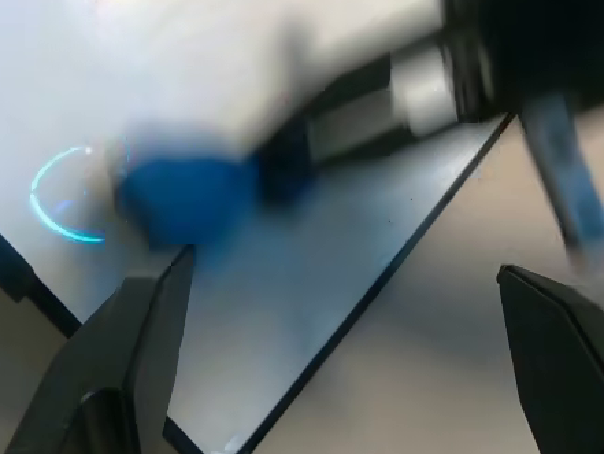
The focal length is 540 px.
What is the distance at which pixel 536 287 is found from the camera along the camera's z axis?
109mm

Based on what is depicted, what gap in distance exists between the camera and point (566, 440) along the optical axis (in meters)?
0.092

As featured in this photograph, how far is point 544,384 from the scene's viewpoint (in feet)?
0.333

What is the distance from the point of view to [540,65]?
0.505 ft

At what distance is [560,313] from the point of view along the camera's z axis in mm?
98

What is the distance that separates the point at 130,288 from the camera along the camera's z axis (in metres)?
0.097

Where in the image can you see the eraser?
[186, 189]

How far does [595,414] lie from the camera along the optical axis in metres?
0.085

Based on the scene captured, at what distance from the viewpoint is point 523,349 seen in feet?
0.366
